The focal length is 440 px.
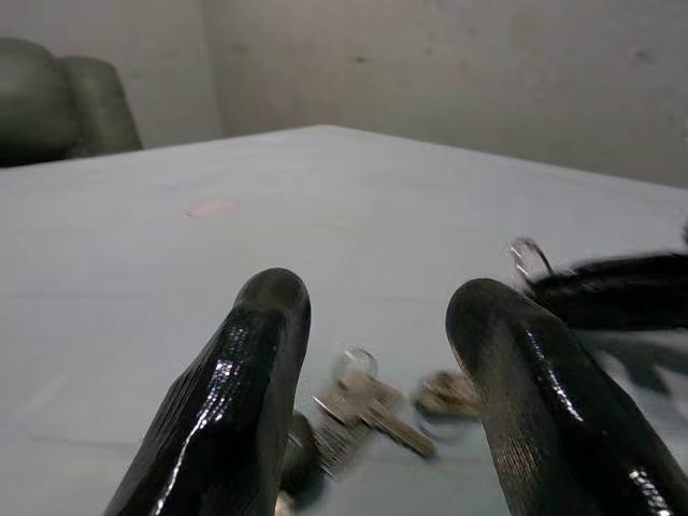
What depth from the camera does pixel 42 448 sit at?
0.608 ft

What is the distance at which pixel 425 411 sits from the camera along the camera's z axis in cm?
19.7

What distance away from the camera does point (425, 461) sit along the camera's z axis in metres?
0.18

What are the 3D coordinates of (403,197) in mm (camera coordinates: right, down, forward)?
(58, -64, 468)

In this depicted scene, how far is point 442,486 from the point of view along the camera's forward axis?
0.545 ft

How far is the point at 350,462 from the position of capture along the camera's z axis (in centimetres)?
17.6

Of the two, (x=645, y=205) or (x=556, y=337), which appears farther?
(x=645, y=205)

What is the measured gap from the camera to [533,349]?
0.230 feet

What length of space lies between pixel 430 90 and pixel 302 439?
0.82 meters

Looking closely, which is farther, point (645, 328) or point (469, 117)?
point (469, 117)

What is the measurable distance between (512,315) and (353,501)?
0.12 m

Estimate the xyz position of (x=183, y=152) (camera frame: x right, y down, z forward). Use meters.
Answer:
(-0.325, -0.206, 0.855)

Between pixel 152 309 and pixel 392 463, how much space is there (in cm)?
18.6

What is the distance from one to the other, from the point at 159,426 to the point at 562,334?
0.06 metres

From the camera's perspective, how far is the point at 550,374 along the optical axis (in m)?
0.07

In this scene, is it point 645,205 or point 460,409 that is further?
point 645,205

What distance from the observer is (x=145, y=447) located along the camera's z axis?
0.194 ft

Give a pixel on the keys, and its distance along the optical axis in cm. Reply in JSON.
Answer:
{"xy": [371, 403], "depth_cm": 20.0}
